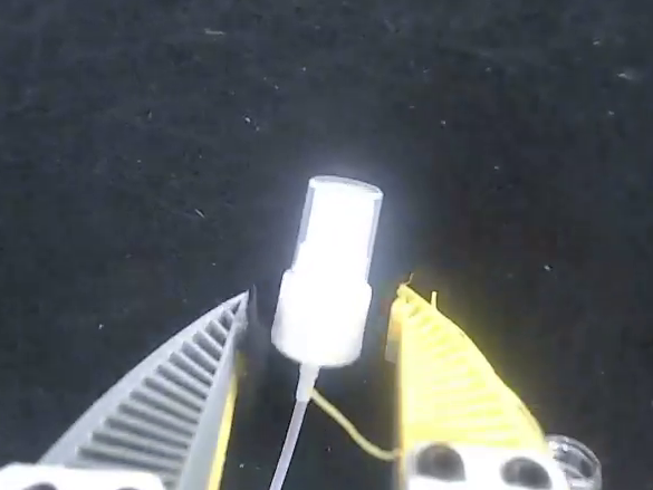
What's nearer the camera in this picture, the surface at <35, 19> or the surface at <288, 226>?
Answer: the surface at <35, 19>
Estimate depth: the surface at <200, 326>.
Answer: about 11.3 centimeters
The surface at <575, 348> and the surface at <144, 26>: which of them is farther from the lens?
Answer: the surface at <575, 348>
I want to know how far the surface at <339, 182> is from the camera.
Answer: about 12.4 centimeters
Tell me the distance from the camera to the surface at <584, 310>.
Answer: about 15.4 centimeters
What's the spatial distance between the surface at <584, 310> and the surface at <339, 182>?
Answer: about 8.6 centimeters
